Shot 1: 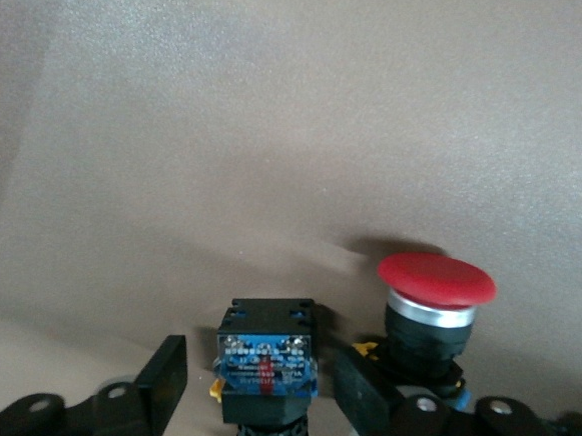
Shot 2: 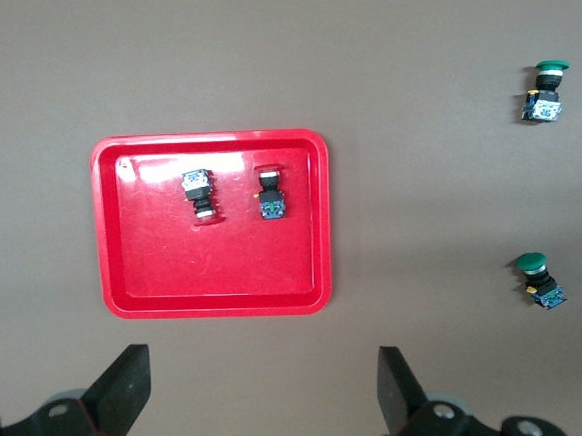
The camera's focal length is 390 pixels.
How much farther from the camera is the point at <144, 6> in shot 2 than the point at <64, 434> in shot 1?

44.3 centimeters.

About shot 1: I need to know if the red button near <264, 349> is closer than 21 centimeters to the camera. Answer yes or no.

Yes.

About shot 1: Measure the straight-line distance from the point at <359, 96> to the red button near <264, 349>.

9.4 centimeters.

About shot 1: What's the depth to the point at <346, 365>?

13.9 centimeters.

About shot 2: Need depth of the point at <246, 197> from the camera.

57.2 centimeters.

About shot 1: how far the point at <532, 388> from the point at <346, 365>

8.9 centimeters.

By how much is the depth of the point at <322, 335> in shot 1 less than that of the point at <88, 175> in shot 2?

40.8 centimeters.

